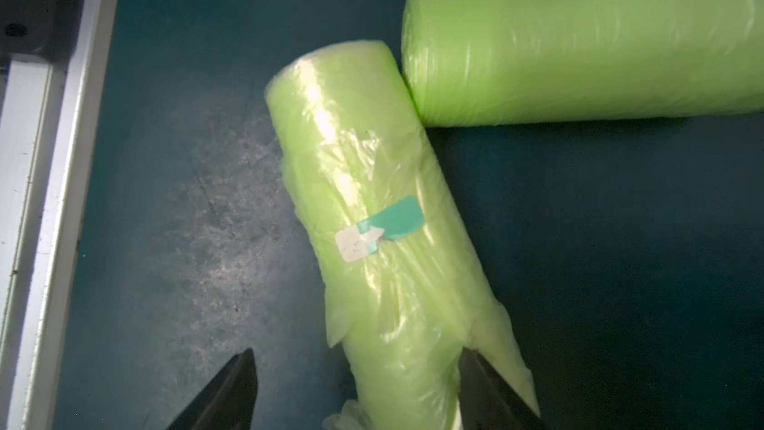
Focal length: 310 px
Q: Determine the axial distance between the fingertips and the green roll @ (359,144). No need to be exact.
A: 3cm.
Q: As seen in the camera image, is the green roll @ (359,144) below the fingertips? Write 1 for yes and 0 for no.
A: 0.
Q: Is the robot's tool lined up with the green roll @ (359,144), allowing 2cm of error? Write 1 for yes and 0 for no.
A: 0
